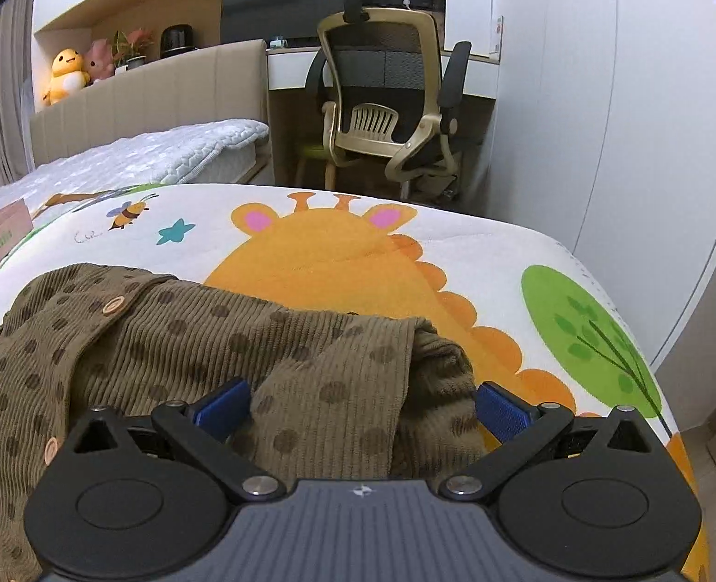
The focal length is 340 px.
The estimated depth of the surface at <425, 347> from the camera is 14.6 cm.
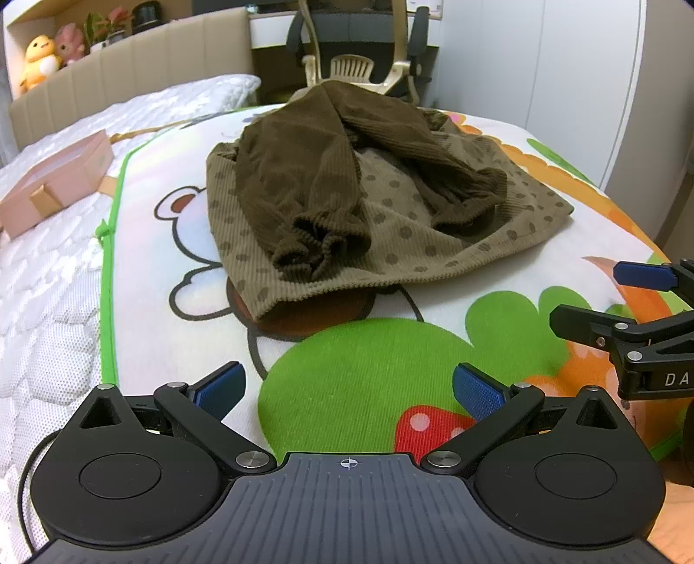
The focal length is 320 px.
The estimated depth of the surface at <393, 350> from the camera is 18.7 cm.
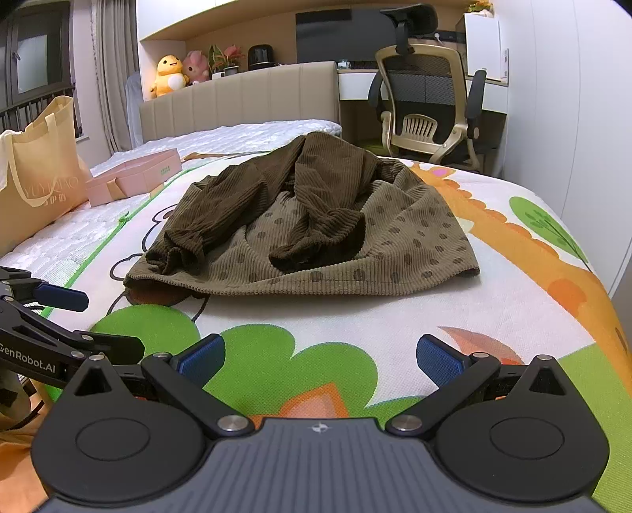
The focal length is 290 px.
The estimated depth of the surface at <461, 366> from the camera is 9.3 cm.
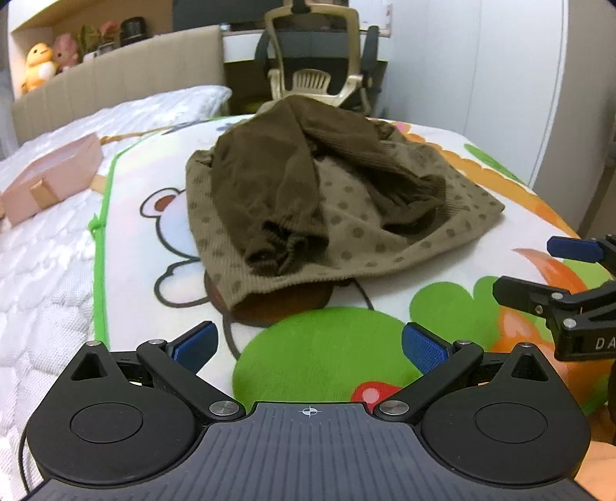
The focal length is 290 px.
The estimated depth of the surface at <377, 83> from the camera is 154.4 cm.
